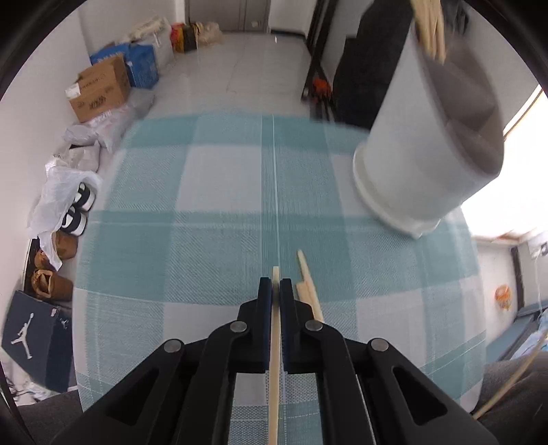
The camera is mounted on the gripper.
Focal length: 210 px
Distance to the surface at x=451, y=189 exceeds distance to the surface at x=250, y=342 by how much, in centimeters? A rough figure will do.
around 4 cm

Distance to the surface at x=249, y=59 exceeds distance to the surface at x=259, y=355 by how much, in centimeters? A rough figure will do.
around 100 cm

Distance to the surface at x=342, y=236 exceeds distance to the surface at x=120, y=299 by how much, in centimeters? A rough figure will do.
around 5 cm

